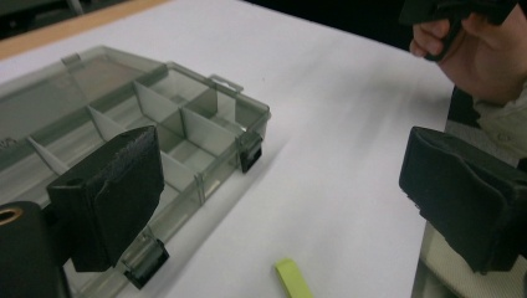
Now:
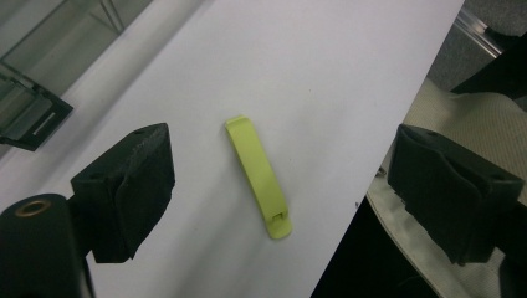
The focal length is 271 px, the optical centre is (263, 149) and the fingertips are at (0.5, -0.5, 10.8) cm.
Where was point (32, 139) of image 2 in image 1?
[142, 280]
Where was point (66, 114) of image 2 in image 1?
[163, 262]
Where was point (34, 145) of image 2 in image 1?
[140, 286]
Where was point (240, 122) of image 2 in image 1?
[286, 262]
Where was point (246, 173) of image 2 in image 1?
out of view
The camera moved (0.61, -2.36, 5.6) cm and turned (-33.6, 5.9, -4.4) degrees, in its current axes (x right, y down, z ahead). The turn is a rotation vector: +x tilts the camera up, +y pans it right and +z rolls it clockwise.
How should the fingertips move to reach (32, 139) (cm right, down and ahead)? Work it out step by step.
Same point in image 1: (142, 280)
Lens distortion: small
Without the rotation = (142, 280) rotated by (33.6, -5.9, 4.4) degrees = (115, 104)
Parallax in x = 115 - 32 = 83 px
Pixels from centre = 115 - 263 = -148 px
Depth = (focal length × move right - pixels from centre × move ahead) / parallax = (271 × 0.61 - (-148) × 5.6) / 83 = (165.31 - (-828.8)) / 83 = 994.11 / 83 = 12.0 cm
Right of the camera ≈ -10.4 cm
Down from the camera ≈ -0.4 cm
From the fingertips = (right, down, depth) - fingertips = (-10.4, -0.4, 12.0) - (0.5, -0.5, 10.8) = (-10.9, 0.1, 1.2) cm
Between the fingers? no
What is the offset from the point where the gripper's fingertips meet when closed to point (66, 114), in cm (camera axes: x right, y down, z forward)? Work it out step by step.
Same point in image 1: (163, 262)
Lens distortion: small
Without the rotation = (163, 262) rotated by (33.6, -5.9, 4.4) degrees = (134, 89)
Parallax in x = 134 - 66 = 68 px
Pixels from centre = 134 - 263 = -129 px
Depth = (focal length × move right - pixels from centre × move ahead) / parallax = (271 × 0.61 - (-129) × 5.6) / 68 = (165.31 - (-722.4)) / 68 = 887.71 / 68 = 13.1 cm
Right of the camera ≈ -9.7 cm
Down from the camera ≈ -1.7 cm
From the fingertips = (right, down, depth) - fingertips = (-9.7, -1.7, 13.1) - (0.5, -0.5, 10.8) = (-10.2, -1.2, 2.3) cm
Between the fingers? no
